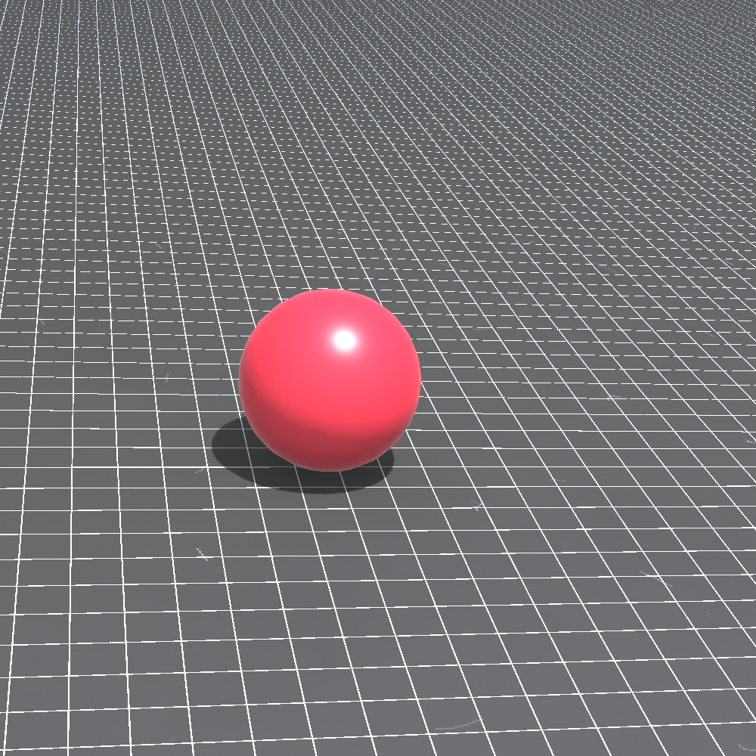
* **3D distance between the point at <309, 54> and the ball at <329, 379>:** 688 millimetres
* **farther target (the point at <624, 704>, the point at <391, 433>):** The point at <391, 433>
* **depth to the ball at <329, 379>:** 431 millimetres
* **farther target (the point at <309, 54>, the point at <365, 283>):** The point at <309, 54>
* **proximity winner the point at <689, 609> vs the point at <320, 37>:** The point at <689, 609>
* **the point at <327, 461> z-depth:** 445 millimetres
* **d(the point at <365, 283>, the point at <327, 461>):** 197 millimetres
